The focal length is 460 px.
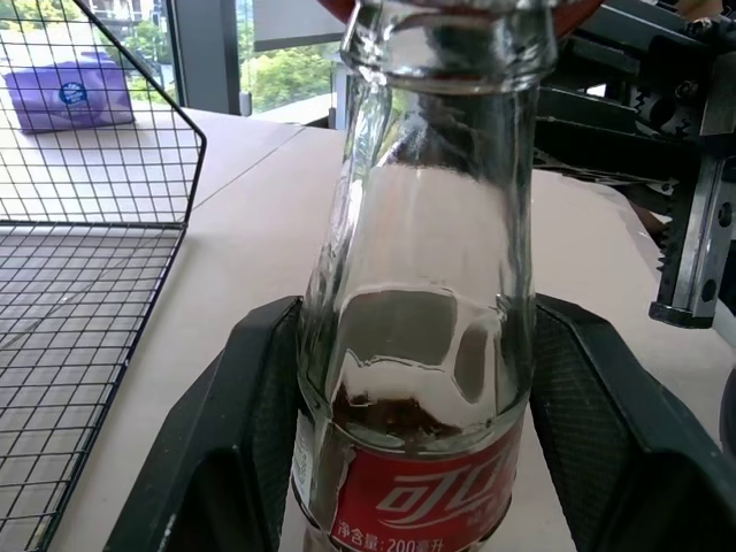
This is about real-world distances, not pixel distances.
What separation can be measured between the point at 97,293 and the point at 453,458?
24.8 centimetres

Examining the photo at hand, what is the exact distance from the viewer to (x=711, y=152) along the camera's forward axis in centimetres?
11.1

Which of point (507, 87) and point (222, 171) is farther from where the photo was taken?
point (222, 171)

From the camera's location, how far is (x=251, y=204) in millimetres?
368

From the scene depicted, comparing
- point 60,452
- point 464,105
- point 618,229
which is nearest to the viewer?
point 464,105

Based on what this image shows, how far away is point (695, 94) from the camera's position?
11.1 cm

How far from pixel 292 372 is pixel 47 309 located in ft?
0.733

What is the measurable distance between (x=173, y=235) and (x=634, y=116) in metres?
0.287

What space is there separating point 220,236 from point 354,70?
10.62 inches

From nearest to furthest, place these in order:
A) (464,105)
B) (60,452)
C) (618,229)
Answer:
1. (464,105)
2. (60,452)
3. (618,229)

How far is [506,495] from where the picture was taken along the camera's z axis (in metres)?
0.085

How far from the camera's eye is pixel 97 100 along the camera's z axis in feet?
1.562

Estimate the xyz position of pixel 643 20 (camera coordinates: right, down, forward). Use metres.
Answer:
(0.062, -0.058, 0.102)

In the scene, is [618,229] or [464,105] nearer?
[464,105]

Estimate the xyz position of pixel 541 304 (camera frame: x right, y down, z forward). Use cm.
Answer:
(3.3, 0.5, 8.6)

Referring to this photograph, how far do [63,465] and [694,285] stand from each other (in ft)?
0.709

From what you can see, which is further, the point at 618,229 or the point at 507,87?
the point at 618,229

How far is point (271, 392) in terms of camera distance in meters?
0.071

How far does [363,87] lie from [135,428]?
0.576 ft

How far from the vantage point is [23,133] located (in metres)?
0.446

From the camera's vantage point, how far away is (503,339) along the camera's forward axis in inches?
2.83

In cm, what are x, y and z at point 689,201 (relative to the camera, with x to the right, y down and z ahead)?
(8.2, -1.9, 11.5)

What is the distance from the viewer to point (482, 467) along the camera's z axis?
0.247ft
